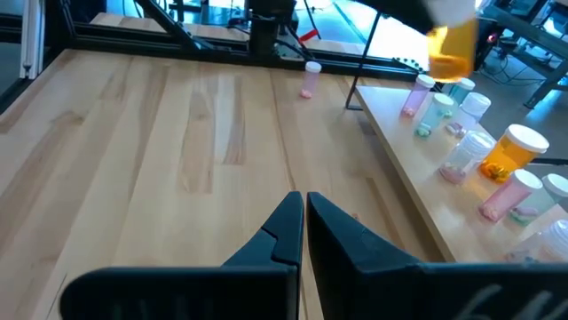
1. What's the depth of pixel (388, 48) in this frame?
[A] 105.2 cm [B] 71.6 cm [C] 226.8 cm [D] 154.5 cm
B
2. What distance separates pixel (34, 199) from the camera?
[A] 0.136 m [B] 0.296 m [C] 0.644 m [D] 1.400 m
B
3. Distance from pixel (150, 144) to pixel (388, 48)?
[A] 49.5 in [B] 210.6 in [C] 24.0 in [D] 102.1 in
C
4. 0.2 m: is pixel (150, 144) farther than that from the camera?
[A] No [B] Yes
B
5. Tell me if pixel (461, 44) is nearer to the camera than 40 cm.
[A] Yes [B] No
A
